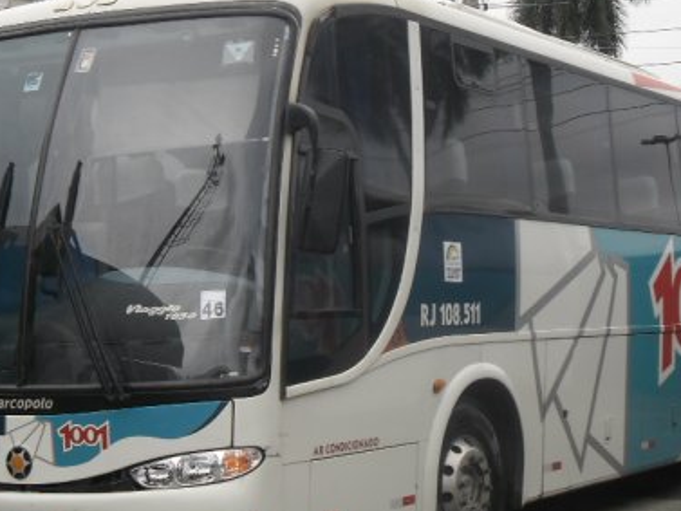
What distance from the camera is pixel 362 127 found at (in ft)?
25.6

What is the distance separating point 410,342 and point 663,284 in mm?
4326

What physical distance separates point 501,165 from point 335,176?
242cm

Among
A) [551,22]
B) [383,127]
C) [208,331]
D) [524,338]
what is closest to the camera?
[208,331]

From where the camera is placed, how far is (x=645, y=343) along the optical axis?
11.4m

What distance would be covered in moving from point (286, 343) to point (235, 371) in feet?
0.97

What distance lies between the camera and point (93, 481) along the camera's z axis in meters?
6.79

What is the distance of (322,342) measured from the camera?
7.21 m

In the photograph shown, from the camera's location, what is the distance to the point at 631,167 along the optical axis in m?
11.3

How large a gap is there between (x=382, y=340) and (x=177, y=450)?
147 cm

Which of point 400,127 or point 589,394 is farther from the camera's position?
point 589,394

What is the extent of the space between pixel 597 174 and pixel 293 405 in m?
4.50

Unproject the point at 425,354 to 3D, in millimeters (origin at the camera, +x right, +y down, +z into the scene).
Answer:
(467, 546, 8182)

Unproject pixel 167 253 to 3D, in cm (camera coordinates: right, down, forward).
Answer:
(-80, -1, 689)

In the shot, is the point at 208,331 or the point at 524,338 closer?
the point at 208,331

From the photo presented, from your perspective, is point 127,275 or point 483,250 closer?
point 127,275

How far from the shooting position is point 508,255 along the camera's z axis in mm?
9279

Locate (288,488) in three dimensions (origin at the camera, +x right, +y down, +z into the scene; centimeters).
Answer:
(-24, 108, 689)

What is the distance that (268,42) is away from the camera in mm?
7246

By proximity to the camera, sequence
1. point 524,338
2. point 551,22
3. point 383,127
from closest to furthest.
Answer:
point 383,127, point 524,338, point 551,22

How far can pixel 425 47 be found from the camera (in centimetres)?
856

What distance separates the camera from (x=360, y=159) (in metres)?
7.70

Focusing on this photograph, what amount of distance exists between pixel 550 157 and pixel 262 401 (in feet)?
13.0
